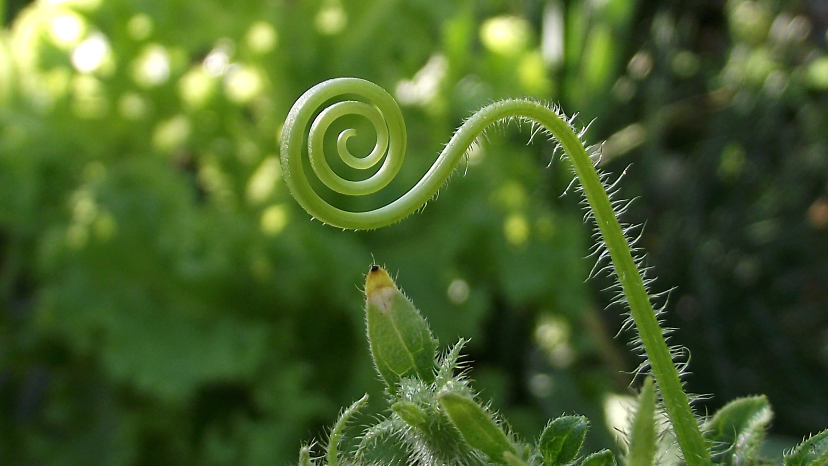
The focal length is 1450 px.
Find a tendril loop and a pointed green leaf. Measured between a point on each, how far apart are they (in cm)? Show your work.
Tendril loop: at (438, 176), depth ≈ 16.1 cm
Pointed green leaf: at (396, 332), depth ≈ 16.7 cm
Gap in the image plane ≈ 1.8 cm
Depth gap = 16.7 - 16.1 = 0.6 cm
Straight-line distance = √(gap in the image plane² + depth gap²) = √(1.8² + 0.6²) = 1.9 cm
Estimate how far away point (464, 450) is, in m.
0.161
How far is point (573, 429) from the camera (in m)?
0.172
